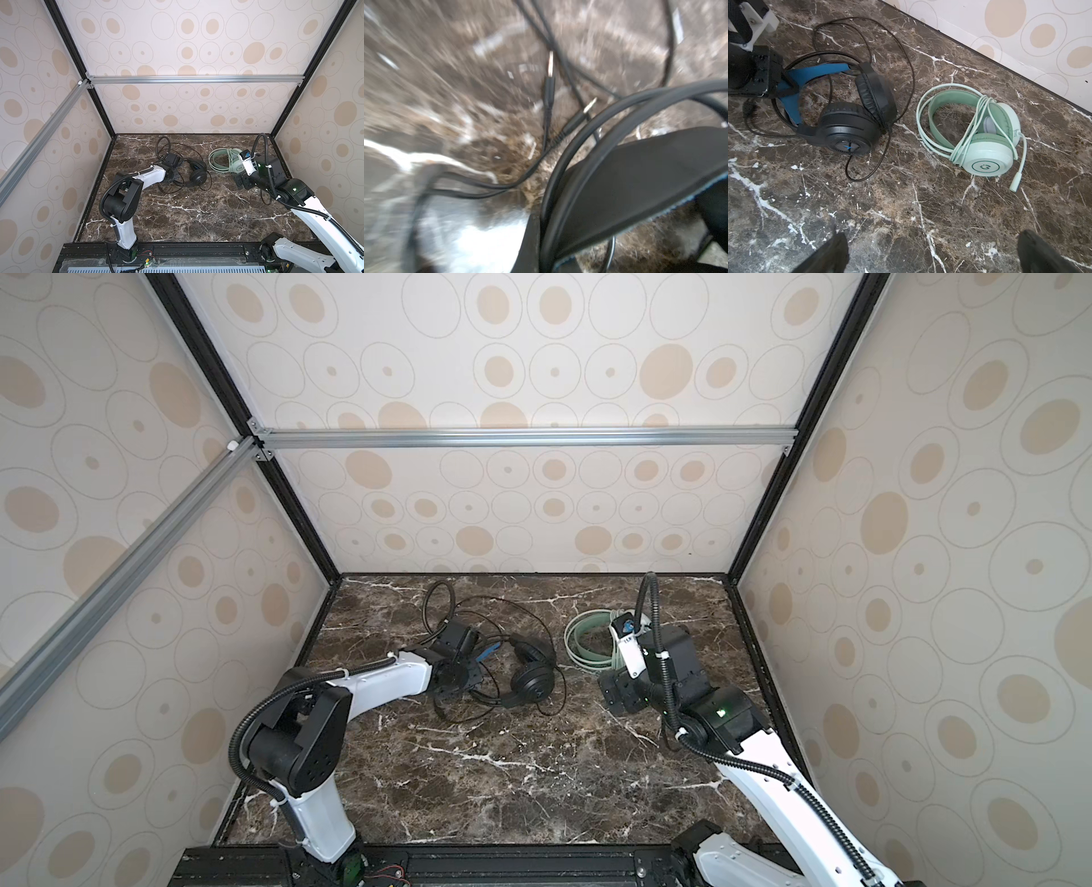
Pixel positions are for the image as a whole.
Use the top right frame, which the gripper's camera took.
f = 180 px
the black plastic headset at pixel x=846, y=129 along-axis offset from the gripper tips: 167mm
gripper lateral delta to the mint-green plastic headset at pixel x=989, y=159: 101mm right
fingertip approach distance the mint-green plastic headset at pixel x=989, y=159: 197mm
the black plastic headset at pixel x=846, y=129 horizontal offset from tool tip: 121mm left
